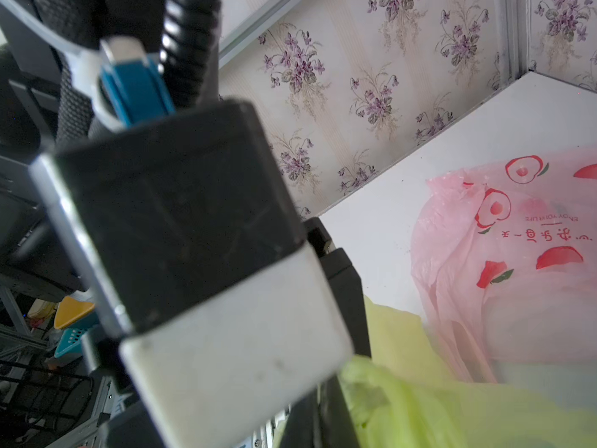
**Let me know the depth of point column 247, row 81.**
I'd estimate 570 mm.

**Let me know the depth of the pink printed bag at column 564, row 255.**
I'd estimate 378 mm.

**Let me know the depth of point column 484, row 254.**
I'd estimate 435 mm.

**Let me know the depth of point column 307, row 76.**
I'd estimate 583 mm.

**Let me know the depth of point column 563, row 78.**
I'd estimate 554 mm.

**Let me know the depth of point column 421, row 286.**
I'd estimate 458 mm.

